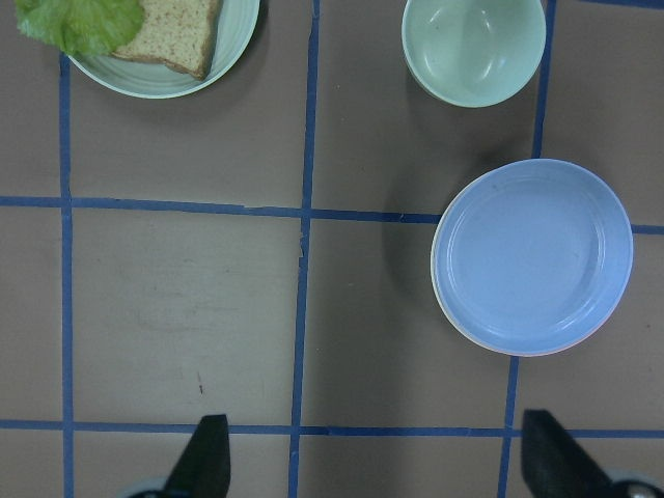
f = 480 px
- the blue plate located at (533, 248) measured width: 21 centimetres
